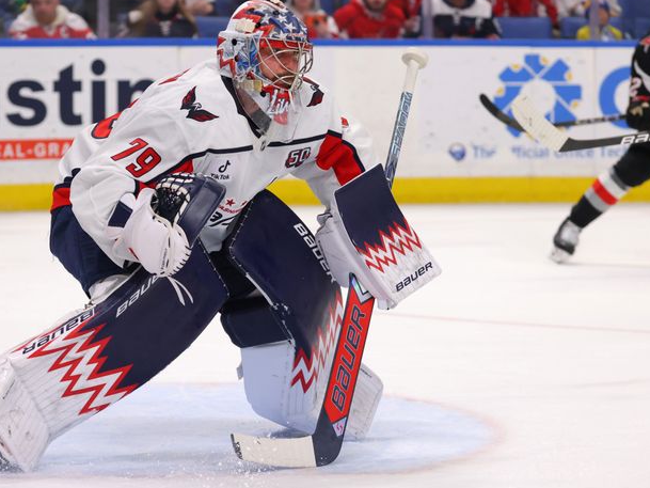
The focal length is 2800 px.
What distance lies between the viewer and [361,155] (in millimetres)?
5531

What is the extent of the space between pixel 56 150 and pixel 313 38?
141cm

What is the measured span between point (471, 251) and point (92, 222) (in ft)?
21.8

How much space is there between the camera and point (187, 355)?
7.27m

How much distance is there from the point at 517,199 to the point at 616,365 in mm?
7671

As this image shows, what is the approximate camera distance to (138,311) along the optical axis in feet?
16.1

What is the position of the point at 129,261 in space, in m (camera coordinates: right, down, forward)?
(-0.35, 0.03, 5.06)

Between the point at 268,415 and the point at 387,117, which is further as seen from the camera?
the point at 387,117

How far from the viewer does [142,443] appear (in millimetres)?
5383

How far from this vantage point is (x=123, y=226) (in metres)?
4.68

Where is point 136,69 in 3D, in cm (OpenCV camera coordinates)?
(-93, -86, 1380)

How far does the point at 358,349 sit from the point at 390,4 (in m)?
9.22

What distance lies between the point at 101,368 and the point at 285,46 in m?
0.67

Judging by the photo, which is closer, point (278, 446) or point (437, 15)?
point (278, 446)

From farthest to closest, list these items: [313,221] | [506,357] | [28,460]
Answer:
[313,221], [506,357], [28,460]

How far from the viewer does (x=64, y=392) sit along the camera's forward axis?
15.9ft

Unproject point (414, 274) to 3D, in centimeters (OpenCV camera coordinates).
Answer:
(17, 6, 531)

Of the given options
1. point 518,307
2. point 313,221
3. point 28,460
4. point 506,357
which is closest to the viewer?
point 28,460

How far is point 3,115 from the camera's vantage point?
13622mm

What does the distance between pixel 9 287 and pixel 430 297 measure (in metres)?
1.46

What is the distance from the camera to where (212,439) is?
17.9 feet

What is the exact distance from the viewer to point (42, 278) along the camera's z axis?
396 inches
